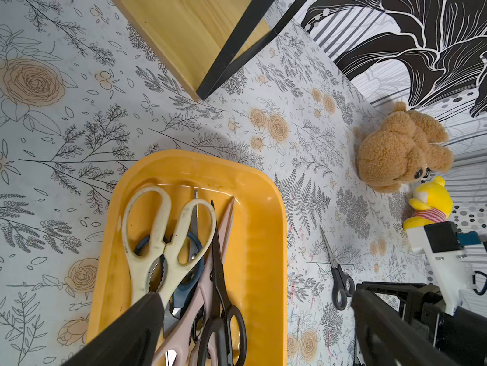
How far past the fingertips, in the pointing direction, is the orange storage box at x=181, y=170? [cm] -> 12 centimetres
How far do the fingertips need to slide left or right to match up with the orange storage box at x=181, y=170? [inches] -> 3 inches left
